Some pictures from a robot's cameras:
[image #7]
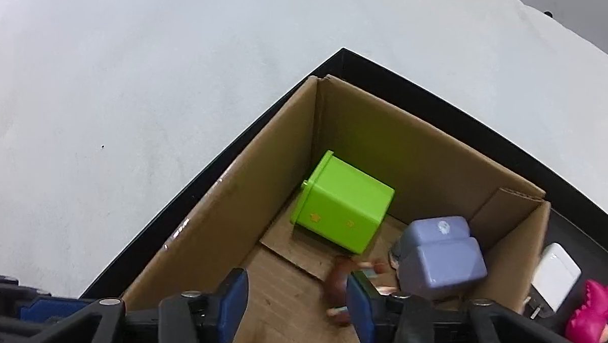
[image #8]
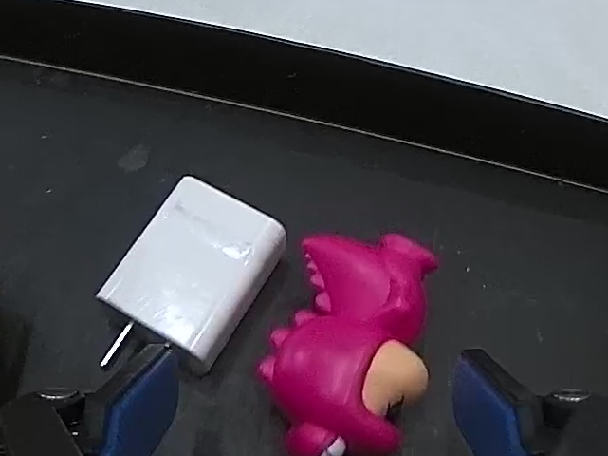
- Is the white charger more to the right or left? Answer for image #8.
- Left.
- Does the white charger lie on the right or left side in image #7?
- Right.
